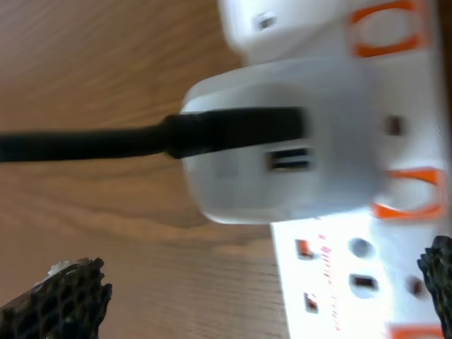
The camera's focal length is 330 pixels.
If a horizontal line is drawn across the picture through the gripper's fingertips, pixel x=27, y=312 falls below it.
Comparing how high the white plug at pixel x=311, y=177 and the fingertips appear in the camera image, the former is higher.
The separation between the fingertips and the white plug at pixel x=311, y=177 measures 3 cm.
